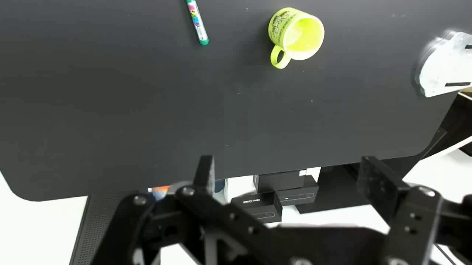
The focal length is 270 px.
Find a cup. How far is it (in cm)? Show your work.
Pixel: (305, 41)
Edges: (270, 39), (324, 34)
Size in the image = sqrt((324 - 270)^2 + (39 - 34)^2) = 54 px
Physical size ≈ 10.9 cm
Depth = focal length * physical size / size in the image = 270 * 10.9 / 54 = 54.5 cm
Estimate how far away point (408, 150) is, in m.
0.975
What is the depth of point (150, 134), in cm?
68.1
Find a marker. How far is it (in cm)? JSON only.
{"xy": [195, 16], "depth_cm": 53.6}
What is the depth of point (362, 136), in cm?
87.8
